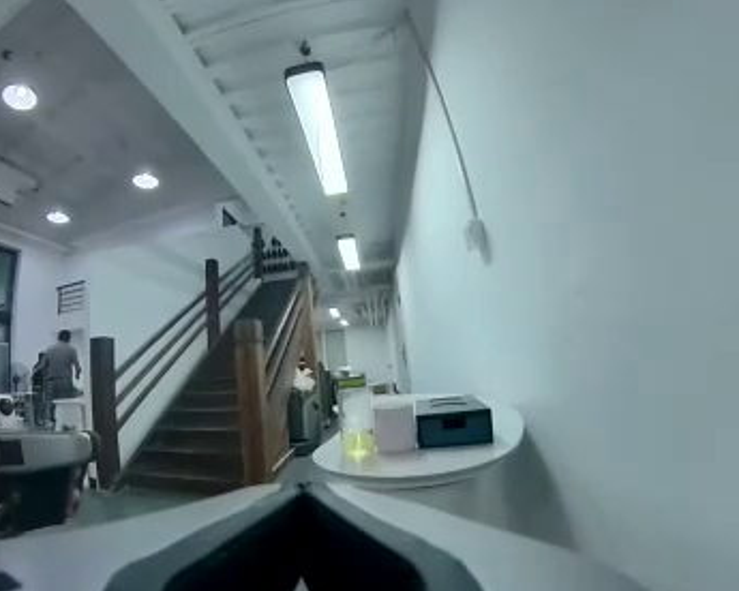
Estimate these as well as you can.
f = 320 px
closest to cam between the spot at pixel column 393, row 69 and the spot at pixel column 523, row 294?
Answer:
The spot at pixel column 523, row 294.
Work out how far the spot at pixel column 476, row 260 is from the camera's viewpoint. Answer in meters.
Answer:
1.23 meters.
What distance is the spot at pixel column 183, row 440 from the camera at? Answer in meters.
Answer:
2.36 meters.
Along the viewing direction, how far away is the spot at pixel column 97, row 283? Answer in meters.
Answer:
2.15 meters.
Who is nearer to the camera, the spot at pixel column 202, row 332 or the spot at pixel column 350, row 285?
Answer:
The spot at pixel column 202, row 332.
The spot at pixel column 350, row 285 to the spot at pixel column 393, row 69, how far? Answer in meters.
Answer:
3.74 meters.
I want to know how far the spot at pixel column 202, row 332 is from the spot at pixel column 183, row 440. Answer in meters.
Answer:
1.76 meters.
